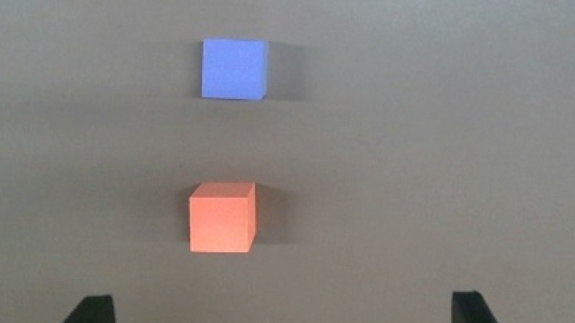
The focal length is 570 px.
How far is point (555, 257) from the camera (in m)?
0.659
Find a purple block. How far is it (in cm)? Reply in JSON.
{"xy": [235, 68], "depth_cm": 57.9}
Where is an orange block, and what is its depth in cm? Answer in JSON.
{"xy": [221, 217], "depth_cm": 60.0}
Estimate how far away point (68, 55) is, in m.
0.642
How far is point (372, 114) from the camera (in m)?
0.643
